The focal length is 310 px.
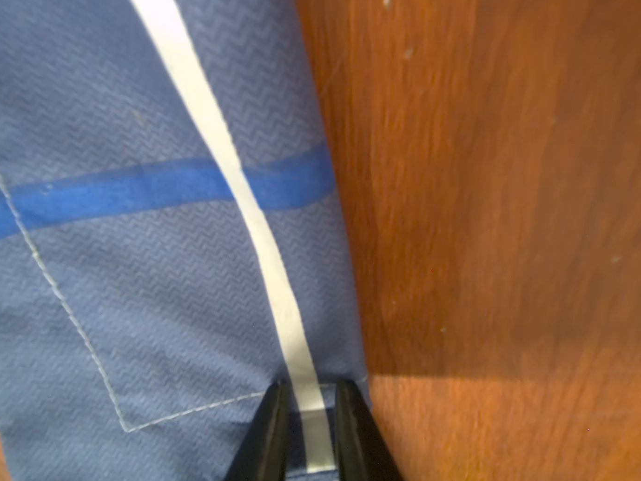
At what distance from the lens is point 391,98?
0.065 m

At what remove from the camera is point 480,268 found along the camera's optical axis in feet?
0.267

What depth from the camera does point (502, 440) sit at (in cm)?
11.0

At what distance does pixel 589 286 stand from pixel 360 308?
0.058m

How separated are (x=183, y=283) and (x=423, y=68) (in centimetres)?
7.6

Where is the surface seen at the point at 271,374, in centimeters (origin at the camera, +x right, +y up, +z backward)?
(-1.5, -3.8, -9.8)

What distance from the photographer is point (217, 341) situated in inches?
3.74

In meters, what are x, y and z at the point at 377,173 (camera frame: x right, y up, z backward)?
(0.013, 0.015, -0.073)

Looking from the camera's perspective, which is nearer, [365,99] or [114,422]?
[365,99]

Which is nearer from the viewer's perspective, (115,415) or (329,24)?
(329,24)

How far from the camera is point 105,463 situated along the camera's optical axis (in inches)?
4.55

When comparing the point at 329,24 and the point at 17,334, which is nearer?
the point at 329,24

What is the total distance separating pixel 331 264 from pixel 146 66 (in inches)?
2.24

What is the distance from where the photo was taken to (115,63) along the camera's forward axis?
0.060 meters

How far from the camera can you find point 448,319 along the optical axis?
89 millimetres

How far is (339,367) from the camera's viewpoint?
0.309ft

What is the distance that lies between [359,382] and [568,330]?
5.9 centimetres

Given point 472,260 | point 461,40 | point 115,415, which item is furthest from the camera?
point 115,415

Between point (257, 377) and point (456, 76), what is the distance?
93 millimetres

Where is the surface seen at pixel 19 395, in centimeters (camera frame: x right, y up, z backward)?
(-10.1, -4.8, -10.6)

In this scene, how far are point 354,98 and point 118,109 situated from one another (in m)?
0.050

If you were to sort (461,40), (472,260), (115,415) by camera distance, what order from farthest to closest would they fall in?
1. (115,415)
2. (472,260)
3. (461,40)

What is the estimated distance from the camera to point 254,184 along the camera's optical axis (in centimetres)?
7.2
